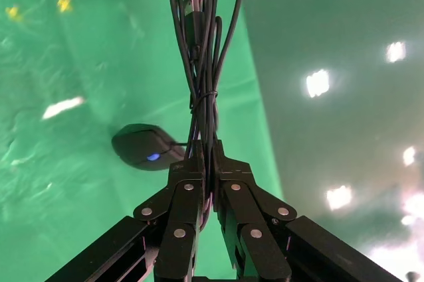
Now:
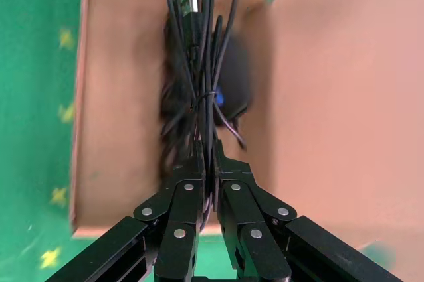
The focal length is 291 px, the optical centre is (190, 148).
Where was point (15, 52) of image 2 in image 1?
out of view
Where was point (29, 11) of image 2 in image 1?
out of view
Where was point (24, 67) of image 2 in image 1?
out of view
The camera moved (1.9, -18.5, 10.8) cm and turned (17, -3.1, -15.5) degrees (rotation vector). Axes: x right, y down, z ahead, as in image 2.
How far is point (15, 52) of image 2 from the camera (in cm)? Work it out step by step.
Match in image 1: out of view, so can't triangulate
Depth by eye ~ 24.3 cm
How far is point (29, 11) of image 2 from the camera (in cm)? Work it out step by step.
Match in image 1: out of view, so can't triangulate
Depth by eye ~ 25.0 cm
